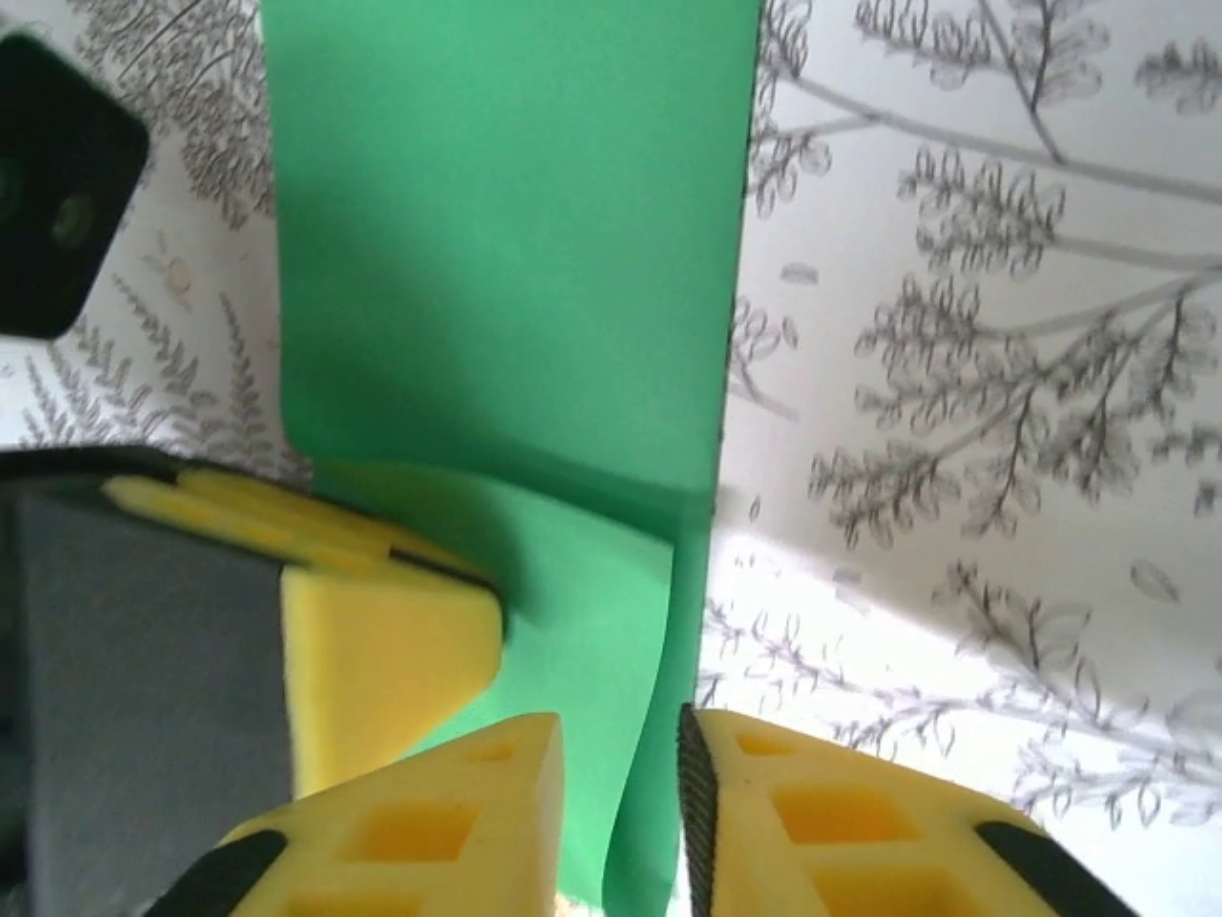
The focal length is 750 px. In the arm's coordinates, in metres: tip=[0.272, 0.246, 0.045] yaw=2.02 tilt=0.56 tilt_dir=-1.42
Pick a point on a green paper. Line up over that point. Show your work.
Green paper: pixel (583, 648)
Spot straight below the gripper: (733, 621)
Error right in the picture ≈ -0.027 m
Error up in the picture ≈ -0.009 m
Picture right, in the arm's axes = (cos(yaw), sin(yaw)) = (cos(2.02), sin(2.02)) = (-0.434, 0.901)
Picture up, in the arm's axes = (-sin(yaw), cos(yaw)) = (-0.901, -0.434)
Move = error right · picture right + error up · picture up = -0.027 · (-0.434, 0.901) + (-0.009) · (-0.901, -0.434) = (0.020, -0.020) m
Goal = tip + move = (0.272, 0.246) + (0.020, -0.020) = (0.292, 0.226) m
Distance to move = √(0.020² + (-0.020)²) = 0.028 m
Already lined up (within 0.02 m)? 0.028 ≥ 0.02, so no
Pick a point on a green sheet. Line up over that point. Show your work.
Green sheet: pixel (510, 176)
Spot straight below the gripper: (733, 621)
Error right in the picture ≈ -0.039 m
Error up in the picture ≈ 0.071 m
Picture right, in the arm's axes = (cos(yaw), sin(yaw)) = (cos(2.02), sin(2.02)) = (-0.434, 0.901)
Picture up, in the arm's axes = (-sin(yaw), cos(yaw)) = (-0.901, -0.434)
Move = error right · picture right + error up · picture up = -0.039 · (-0.434, 0.901) + 0.071 · (-0.901, -0.434) = (-0.047, -0.066) m
Goal = tip + move = (0.272, 0.246) + (-0.047, -0.066) = (0.225, 0.180) m
Distance to move = √((-0.047)² + (-0.066)²) = 0.081 m
Already lined up (within 0.02 m)? 0.081 ≥ 0.02, so no
